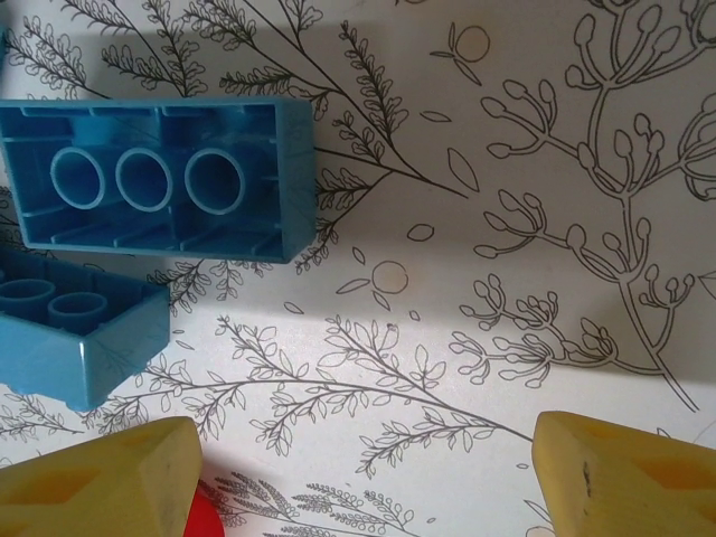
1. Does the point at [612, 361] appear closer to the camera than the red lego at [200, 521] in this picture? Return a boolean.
True
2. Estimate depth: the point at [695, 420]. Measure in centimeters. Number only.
10.6
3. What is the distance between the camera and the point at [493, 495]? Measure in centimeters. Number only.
12.4
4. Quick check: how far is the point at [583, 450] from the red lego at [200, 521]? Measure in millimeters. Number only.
114
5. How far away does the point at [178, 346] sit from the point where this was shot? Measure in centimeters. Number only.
12.9
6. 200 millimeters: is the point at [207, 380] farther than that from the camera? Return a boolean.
False
